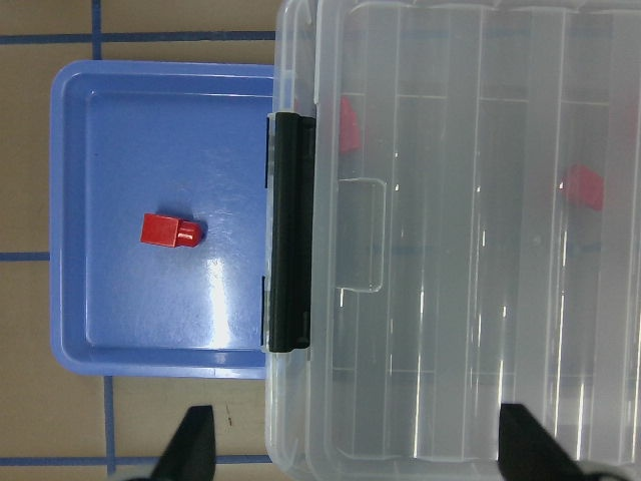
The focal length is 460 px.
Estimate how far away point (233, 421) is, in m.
0.525
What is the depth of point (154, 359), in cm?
50.7
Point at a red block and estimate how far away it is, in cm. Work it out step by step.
Position in the image: (165, 230)
Edge pixels: (142, 227), (200, 237)
Span in pixels = √((200 − 142)² + (237 − 227)²) = 59 px
Real span ≈ 6.0 cm
Distance from the camera = focal length × real span ÷ span in pixels = 460 × 6.0 ÷ 59 = 46.8 cm
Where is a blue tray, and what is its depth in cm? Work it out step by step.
Position in the image: (152, 135)
Edge pixels: (153, 374), (162, 63)
Span in pixels = √((162 − 153)² + (374 − 63)²) = 311 px
Real span ≈ 33.2 cm
Distance from the camera = focal length × real span ÷ span in pixels = 460 × 33.2 ÷ 311 = 49.1 cm
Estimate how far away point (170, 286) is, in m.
0.517
